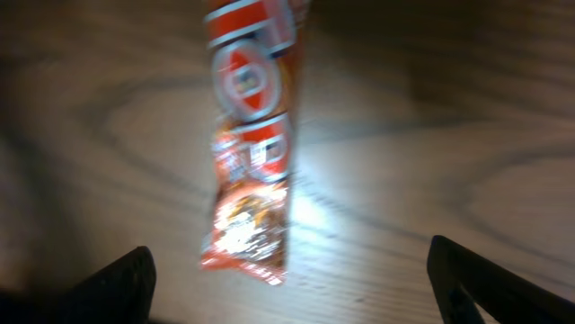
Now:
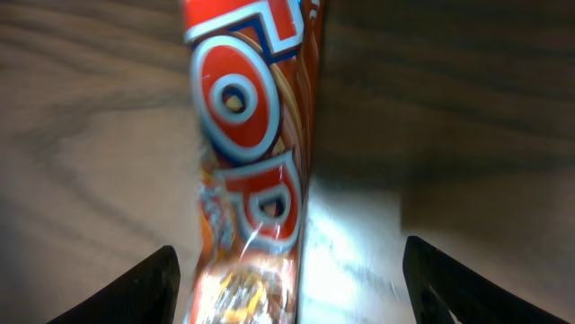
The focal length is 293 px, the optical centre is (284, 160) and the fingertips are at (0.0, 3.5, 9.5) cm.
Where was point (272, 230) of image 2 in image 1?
[273, 167]
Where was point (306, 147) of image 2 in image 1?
[296, 111]
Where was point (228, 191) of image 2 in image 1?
[240, 141]
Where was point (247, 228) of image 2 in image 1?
[253, 167]
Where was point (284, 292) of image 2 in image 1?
[279, 213]
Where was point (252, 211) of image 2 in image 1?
[257, 154]
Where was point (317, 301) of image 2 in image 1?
[301, 225]
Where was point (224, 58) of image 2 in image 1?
[240, 57]
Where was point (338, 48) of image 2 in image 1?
[316, 47]
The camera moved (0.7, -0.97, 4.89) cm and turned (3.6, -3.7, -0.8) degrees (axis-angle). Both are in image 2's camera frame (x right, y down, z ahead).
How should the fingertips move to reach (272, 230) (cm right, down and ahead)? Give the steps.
Match in image 1: (273, 167)
Lens distortion: small
With the camera's turn undone = (273, 167) rotated by (-3.6, 3.7, 0.8) degrees = (292, 185)
Shift in y = 185 − 230 = -45 px
Pixels from centre = 185 − 160 = 25 px
Depth = (focal length × move down − pixels from centre × move ahead) / shift = (293 × (-0.97) − 25 × 4.89) / (-45) = (-284.21 − 122.25) / (-45) = -406.46 / (-45) = 9.0 cm
Right of the camera = (x − centre x) × depth / focal length = (272 − 284) × 9.0 / 293 = -0.4 cm
Down from the camera = (y − centre y) × depth / focal length = (230 − 160) × 9.0 / 293 = 2.2 cm
Offset = (right, down, depth) − fingertips = (-0.4, 2.2, 9.0) − (0.0, 3.5, 9.5) = (-0.4, -1.3, -0.5) cm
Between the fingers? maybe
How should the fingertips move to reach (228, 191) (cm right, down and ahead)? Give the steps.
Match in image 1: (240, 141)
Lens distortion: small
With the camera's turn undone = (240, 141) rotated by (-3.6, 3.7, 0.8) degrees = (259, 159)
Shift in y = 159 − 191 = -32 px
Pixels from centre = 159 − 160 = -1 px
Depth = (focal length × move down − pixels from centre × move ahead) / shift = (293 × (-0.97) − (-1) × 4.89) / (-32) = (-284.21 − (-4.89)) / (-32) = -279.32 / (-32) = 8.7 cm
Right of the camera = (x − centre x) × depth / focal length = (228 − 284) × 8.7 / 293 = -1.7 cm
Down from the camera = (y − centre y) × depth / focal length = (191 − 160) × 8.7 / 293 = 0.9 cm
Offset = (right, down, depth) − fingertips = (-1.7, 0.9, 8.7) − (0.0, 3.5, 9.5) = (-1.7, -2.6, -0.8) cm
Between the fingers? no
